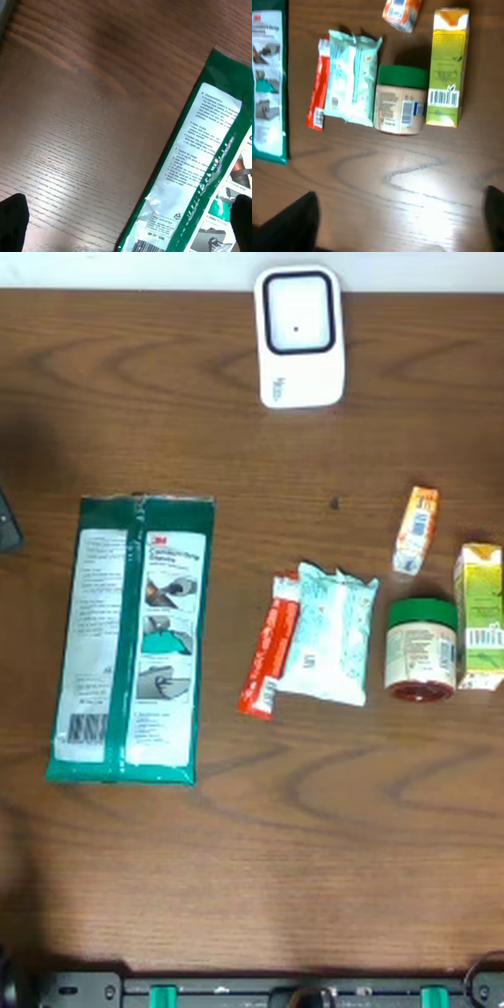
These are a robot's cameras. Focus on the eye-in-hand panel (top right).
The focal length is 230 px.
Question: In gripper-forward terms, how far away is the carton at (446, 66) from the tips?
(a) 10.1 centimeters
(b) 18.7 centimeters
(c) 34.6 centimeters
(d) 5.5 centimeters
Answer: (b)

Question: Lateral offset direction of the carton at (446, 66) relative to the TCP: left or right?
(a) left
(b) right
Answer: (b)

